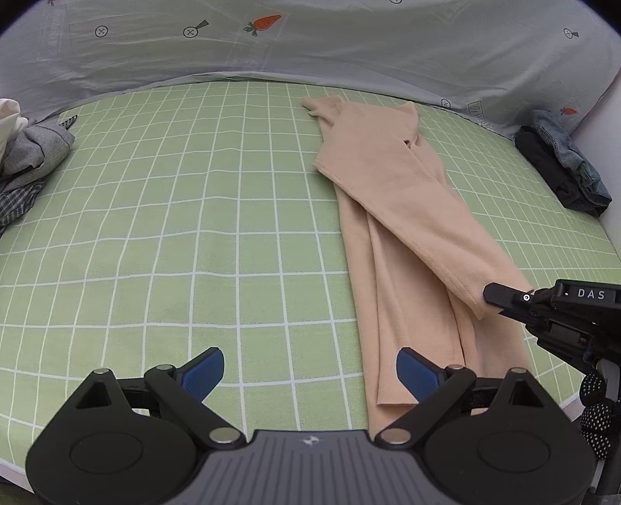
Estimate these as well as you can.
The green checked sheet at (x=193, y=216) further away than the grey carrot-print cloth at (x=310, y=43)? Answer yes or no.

no

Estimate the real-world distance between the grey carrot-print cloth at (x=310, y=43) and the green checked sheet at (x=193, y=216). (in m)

approx. 0.47m

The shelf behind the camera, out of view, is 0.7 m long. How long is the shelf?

0.7 m.

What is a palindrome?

It is a word or phrase that reads the same forwards and backwards.

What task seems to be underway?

A robot seems to be folding a garment laid out flat.

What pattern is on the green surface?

It has a grid of thin white lines.

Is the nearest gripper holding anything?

No, the jaws with blue pads are open and empty.

